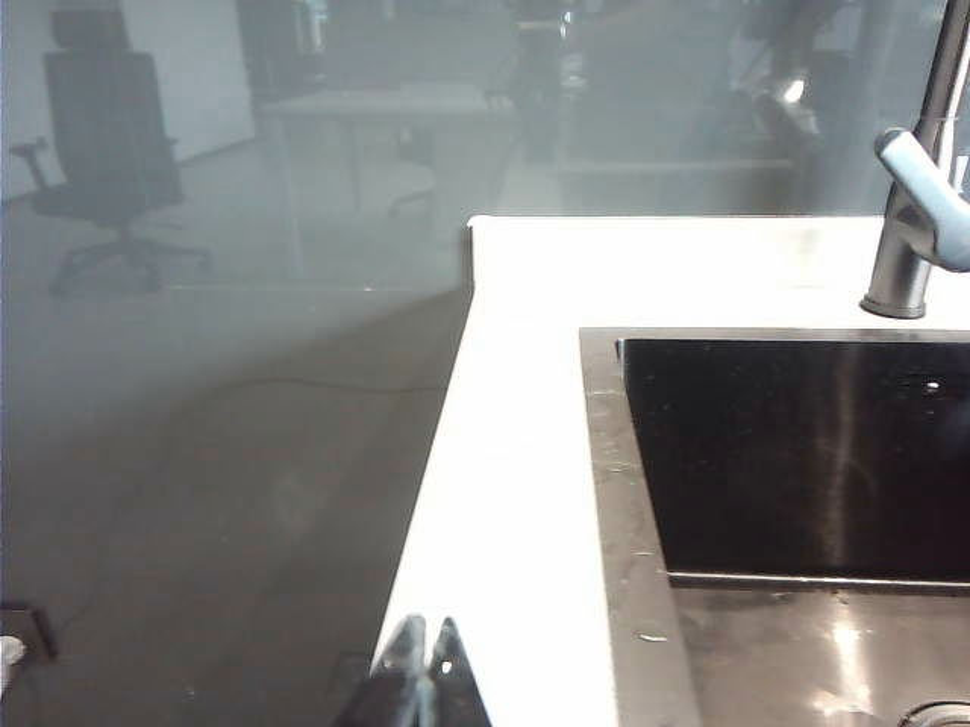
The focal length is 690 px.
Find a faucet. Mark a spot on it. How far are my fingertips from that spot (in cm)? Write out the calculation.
Where the fingertips would meet: pixel (430, 640), depth ~ 9.5 cm
Faucet: pixel (928, 218), depth ~ 45.4 cm
Forward = object depth - fingertip depth = 45.4 - 9.5 = 35.9 cm
Right of the fingertips ~ 29.2 cm
Down from the fingertips ~ -13.4 cm
Total distance = sqrt(forward**2 + right**2 + down**2) = sqrt(35.9**2 + 29.2**2 + (-13.4)**2) = 48.2 cm
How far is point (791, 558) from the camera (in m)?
0.551
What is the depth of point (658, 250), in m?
0.596
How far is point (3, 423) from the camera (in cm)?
73.8
